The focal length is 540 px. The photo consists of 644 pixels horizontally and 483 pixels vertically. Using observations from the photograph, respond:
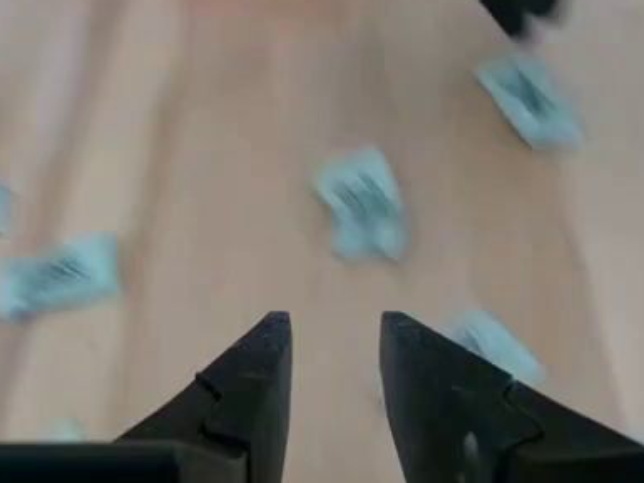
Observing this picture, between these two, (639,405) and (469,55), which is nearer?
(639,405)

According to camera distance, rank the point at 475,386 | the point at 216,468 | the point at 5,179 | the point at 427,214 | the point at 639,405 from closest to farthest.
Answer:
the point at 216,468 < the point at 475,386 < the point at 639,405 < the point at 427,214 < the point at 5,179

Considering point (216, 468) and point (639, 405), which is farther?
point (639, 405)

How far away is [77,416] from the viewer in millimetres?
210

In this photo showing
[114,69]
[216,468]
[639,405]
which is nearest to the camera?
[216,468]

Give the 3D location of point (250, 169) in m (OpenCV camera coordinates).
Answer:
(-0.035, -0.035, 0.260)

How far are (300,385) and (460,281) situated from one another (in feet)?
0.256

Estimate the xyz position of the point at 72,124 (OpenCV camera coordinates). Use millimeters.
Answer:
(-134, -63, 283)

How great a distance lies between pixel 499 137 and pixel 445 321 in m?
0.097

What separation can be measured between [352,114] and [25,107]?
0.594 ft

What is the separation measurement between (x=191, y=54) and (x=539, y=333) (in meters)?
0.229

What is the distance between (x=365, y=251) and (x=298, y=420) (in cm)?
7.5

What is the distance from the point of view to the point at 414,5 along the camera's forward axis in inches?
12.16

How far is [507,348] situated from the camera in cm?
21.3

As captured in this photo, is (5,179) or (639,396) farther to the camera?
(5,179)

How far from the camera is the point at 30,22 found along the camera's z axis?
1.074 feet

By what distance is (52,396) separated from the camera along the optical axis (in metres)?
0.214

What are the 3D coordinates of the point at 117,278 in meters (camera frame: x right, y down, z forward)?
(-0.091, 0.016, 0.236)

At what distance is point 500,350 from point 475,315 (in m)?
0.016

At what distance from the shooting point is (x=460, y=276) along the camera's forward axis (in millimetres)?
229

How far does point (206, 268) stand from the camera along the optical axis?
0.774 ft

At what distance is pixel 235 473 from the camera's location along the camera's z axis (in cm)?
5.0

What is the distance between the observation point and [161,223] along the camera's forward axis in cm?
24.8
